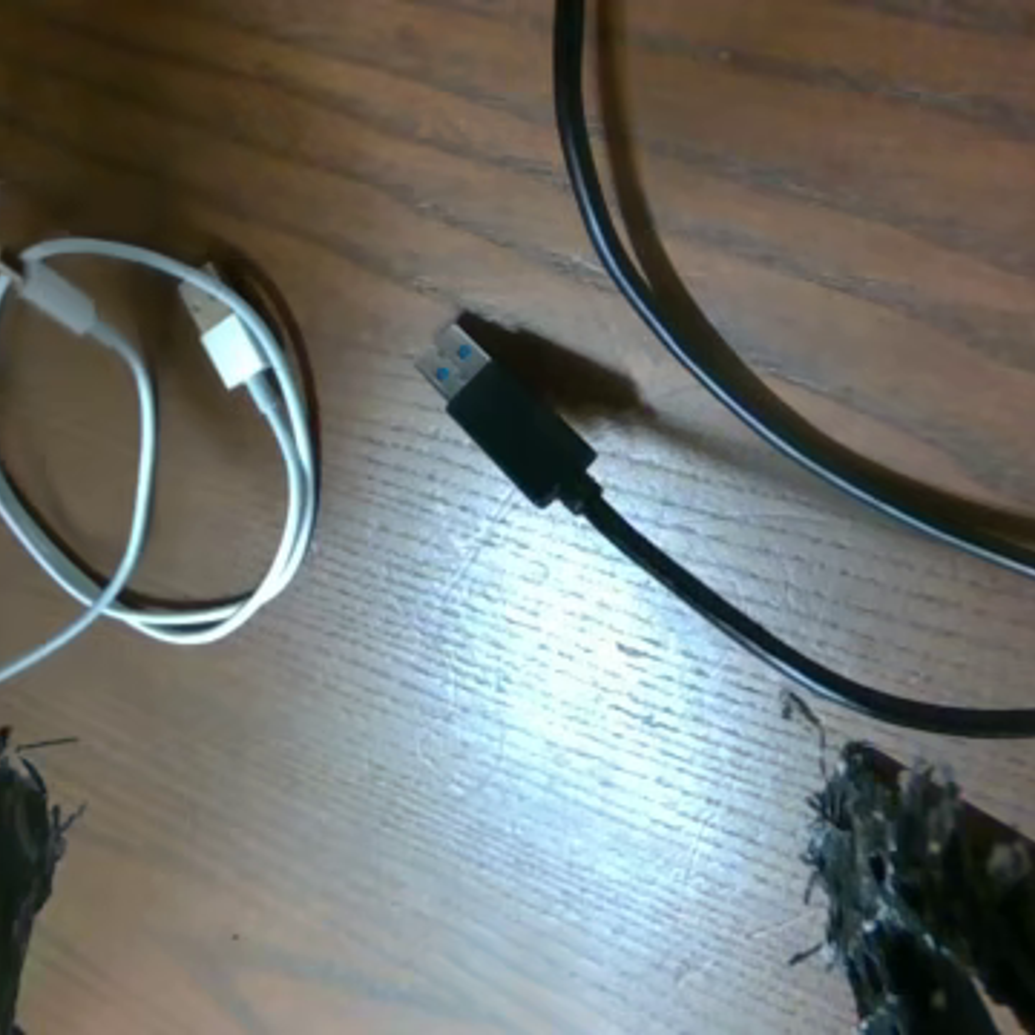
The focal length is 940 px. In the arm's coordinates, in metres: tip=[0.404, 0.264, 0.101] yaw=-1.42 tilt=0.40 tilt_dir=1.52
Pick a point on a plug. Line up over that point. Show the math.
Plug: pixel (507, 418)
Where the gripper would land: (597, 543)
Gap right in the image ≈ -0.019 m
Gap up in the image ≈ 0.021 m
Image right, in the arm's axes = (cos(yaw), sin(yaw)) = (cos(-1.42), sin(-1.42)) = (0.150, -0.989)
Image up, in the arm's axes = (-sin(yaw), cos(yaw)) = (0.989, 0.150)
Move = gap right * image right + gap up * image up = -0.019 * (0.150, -0.989) + 0.021 * (0.989, 0.150) = (0.018, 0.022) m
Goal = tip + move = (0.404, 0.264) + (0.018, 0.022) = (0.422, 0.286) m
Distance to move = sqrt(0.018^2 + 0.022^2) = 0.028 m
Already lined up (within 0.02 m)? 0.028 >= 0.02, so no
